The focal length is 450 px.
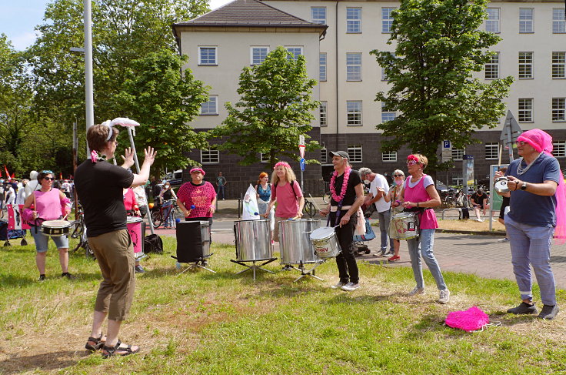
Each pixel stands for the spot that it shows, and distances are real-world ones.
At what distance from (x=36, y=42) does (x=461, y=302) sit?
3648 cm

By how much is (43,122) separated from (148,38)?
20.2m

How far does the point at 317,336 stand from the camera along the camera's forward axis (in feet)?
15.0

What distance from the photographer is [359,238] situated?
992 centimetres

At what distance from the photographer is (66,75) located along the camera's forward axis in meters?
33.0

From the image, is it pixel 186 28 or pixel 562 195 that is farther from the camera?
pixel 186 28

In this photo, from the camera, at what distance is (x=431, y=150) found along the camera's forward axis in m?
23.3

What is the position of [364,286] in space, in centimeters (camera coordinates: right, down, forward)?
(121, 147, 676)

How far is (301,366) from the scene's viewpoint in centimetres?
387

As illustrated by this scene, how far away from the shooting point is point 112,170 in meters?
3.95

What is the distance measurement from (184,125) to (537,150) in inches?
895

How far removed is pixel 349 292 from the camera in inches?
250

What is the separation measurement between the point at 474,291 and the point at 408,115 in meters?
18.9

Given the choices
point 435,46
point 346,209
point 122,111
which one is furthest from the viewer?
point 122,111

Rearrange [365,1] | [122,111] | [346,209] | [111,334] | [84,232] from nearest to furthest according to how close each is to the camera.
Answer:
[111,334]
[346,209]
[84,232]
[122,111]
[365,1]

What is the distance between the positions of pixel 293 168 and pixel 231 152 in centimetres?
776

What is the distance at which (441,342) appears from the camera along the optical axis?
436 centimetres

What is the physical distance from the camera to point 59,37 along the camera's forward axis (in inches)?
1298

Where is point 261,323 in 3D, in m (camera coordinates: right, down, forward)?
(-0.23, 1.51, 5.02)

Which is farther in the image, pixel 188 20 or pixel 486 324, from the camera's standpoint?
pixel 188 20

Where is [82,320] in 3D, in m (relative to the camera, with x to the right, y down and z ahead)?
(-2.37, 1.58, 5.38)

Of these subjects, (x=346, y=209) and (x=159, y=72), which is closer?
(x=346, y=209)

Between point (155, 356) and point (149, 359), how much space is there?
0.31 ft
